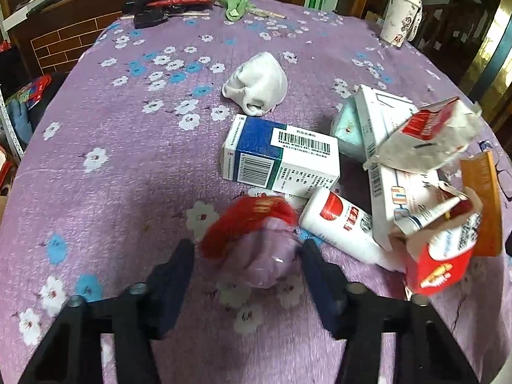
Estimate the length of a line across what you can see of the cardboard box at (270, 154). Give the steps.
True size ≈ 7.6 cm
Edge pixels: (223, 143), (339, 172)
Size in the image = √((339 - 223)² + (172 - 143)²) = 120 px
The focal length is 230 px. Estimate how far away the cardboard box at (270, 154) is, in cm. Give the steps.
Distance = focal length · true size / size in the image = 230 · 7.6 / 120 = 14.6 cm
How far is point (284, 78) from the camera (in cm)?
18.7
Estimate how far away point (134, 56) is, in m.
0.256
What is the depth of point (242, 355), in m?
0.104
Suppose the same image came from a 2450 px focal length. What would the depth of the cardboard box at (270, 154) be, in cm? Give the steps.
Distance = focal length · true size / size in the image = 2450 · 7.6 / 120 = 155.2 cm
